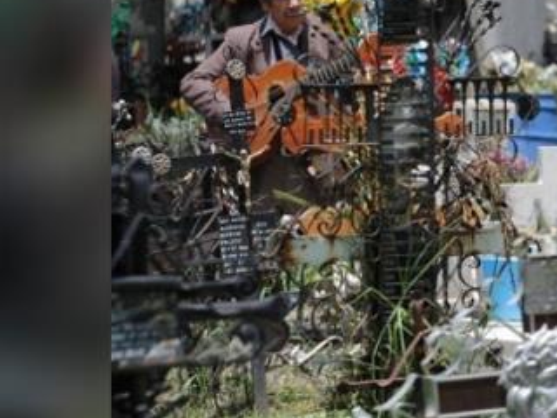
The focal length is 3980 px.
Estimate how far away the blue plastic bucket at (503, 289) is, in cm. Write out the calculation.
Opposite edges: (499, 254), (503, 323)
True size: about 24.8 cm
Size in the image = sqrt((503 - 499)^2 + (323 - 254)^2) = 69 px
Distance = focal length * true size / size in the image = 3980 * 24.8 / 69 = 1430.5 cm
